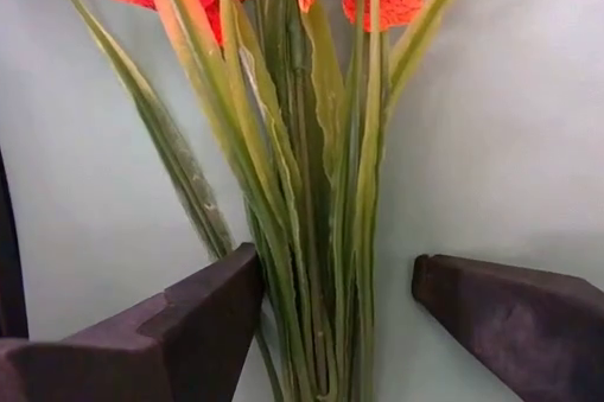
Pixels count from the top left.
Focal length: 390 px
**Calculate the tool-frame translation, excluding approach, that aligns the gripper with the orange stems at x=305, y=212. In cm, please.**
left: 2.0 / up: 1.8

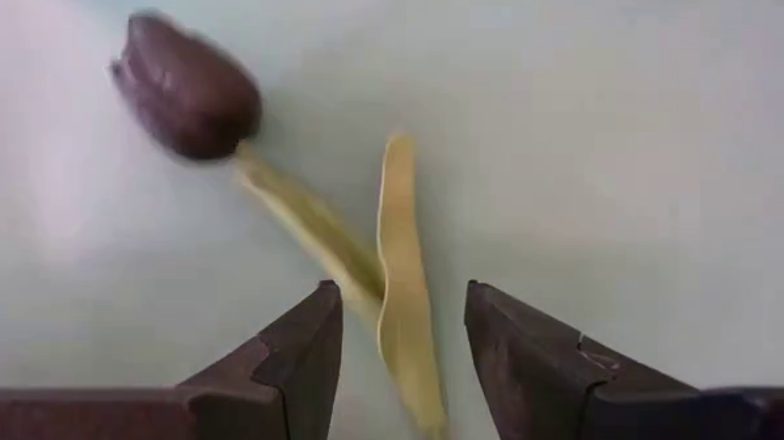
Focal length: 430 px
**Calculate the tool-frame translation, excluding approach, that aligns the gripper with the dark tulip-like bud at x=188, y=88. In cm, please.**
left: 6.4 / up: 5.1

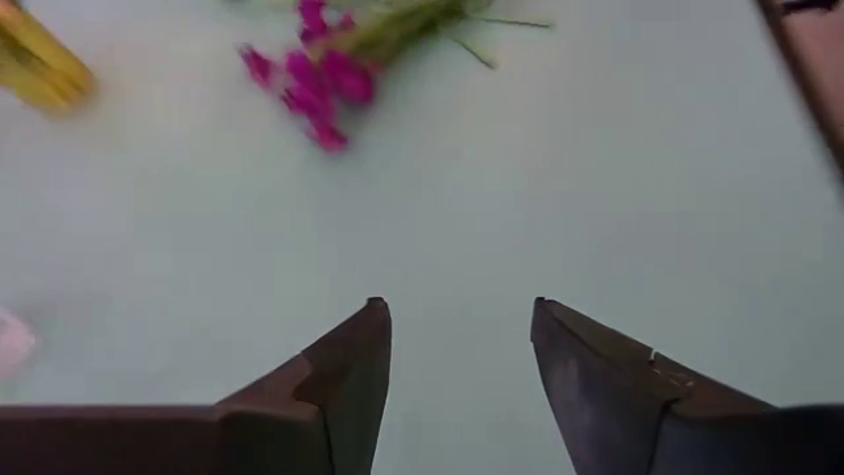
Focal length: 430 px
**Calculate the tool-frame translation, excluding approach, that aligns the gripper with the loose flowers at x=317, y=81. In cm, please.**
left: 8.7 / up: 5.9

